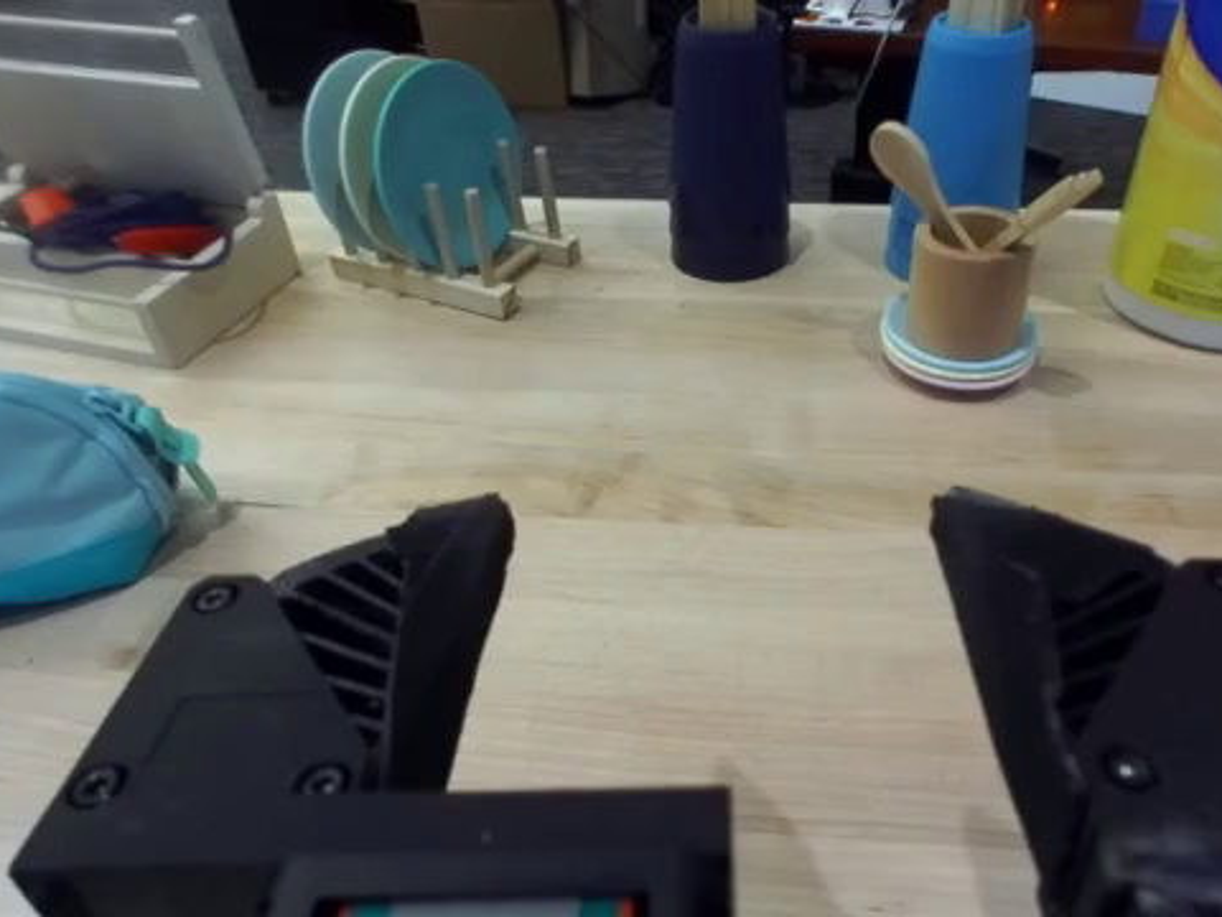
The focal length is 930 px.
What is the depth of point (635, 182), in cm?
271.2
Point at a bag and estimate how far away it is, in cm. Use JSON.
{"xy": [34, 459], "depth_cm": 34.5}
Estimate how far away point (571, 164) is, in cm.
280.8
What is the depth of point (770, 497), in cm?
41.3
